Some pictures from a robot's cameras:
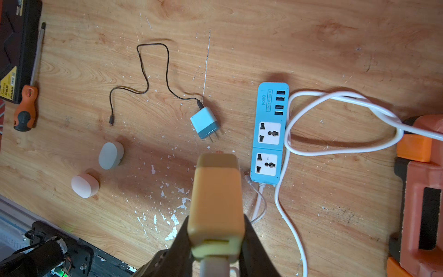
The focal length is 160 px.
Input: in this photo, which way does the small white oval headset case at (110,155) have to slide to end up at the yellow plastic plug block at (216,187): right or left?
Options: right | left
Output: right
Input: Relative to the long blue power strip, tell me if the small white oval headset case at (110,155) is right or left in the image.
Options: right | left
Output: left
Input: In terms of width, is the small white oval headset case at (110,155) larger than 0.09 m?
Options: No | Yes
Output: No
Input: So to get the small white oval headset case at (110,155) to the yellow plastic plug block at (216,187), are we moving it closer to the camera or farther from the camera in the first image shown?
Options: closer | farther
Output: closer
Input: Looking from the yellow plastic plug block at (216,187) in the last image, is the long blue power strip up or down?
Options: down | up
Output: up
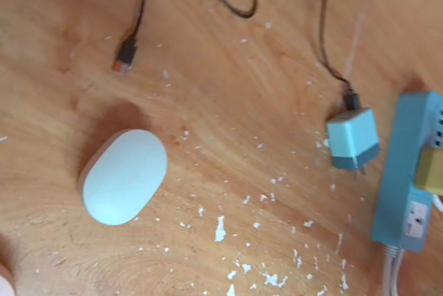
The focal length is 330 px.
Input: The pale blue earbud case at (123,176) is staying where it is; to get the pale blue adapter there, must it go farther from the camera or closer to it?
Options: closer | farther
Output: closer
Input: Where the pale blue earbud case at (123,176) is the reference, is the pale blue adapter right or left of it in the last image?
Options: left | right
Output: right
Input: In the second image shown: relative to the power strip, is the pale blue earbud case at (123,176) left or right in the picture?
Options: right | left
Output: left
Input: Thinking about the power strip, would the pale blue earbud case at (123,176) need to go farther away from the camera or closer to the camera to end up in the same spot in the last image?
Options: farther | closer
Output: farther
